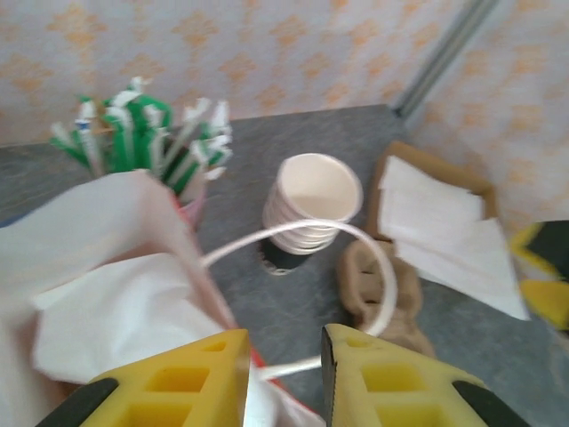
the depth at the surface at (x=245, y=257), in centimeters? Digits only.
49.4
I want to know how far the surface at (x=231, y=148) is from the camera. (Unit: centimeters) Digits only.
59.1
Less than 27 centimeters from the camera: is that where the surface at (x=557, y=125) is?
no
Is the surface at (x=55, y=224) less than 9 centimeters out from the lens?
no
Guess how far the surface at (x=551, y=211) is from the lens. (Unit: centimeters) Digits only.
58.7
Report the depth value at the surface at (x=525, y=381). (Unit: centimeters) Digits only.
51.3
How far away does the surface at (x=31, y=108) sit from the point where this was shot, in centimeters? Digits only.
47.3
